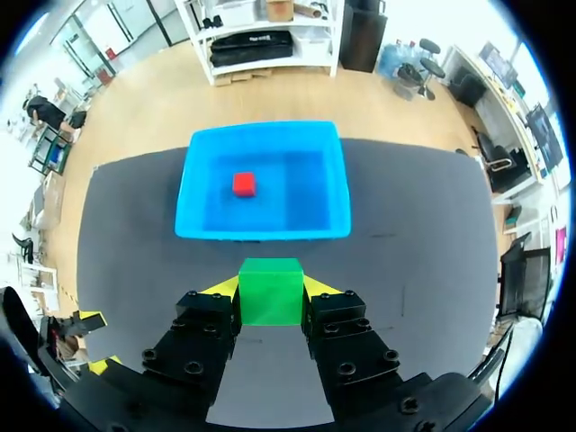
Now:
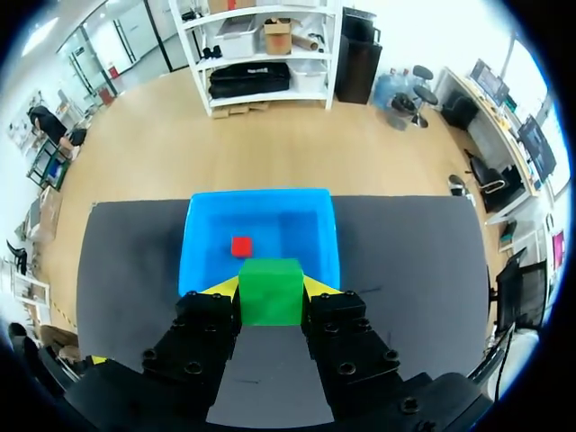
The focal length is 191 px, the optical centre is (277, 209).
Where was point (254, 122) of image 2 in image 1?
[257, 88]
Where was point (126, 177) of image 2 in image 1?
[128, 150]
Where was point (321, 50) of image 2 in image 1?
[325, 18]
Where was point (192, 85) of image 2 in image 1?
[192, 55]
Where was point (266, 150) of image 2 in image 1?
[270, 114]
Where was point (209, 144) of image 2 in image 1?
[211, 111]
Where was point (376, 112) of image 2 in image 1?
[382, 81]
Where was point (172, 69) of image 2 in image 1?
[171, 44]
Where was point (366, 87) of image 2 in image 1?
[372, 56]
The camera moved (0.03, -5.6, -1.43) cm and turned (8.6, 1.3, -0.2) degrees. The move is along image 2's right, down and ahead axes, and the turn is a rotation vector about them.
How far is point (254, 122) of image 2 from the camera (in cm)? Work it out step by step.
Match in image 1: (257, 88)
Lens distortion: too large to triangulate
Estimated depth ≈ 151.0 cm
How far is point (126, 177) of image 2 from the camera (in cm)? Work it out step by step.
Match in image 1: (128, 150)
Lens distortion: too large to triangulate
Estimated depth ≈ 138.9 cm
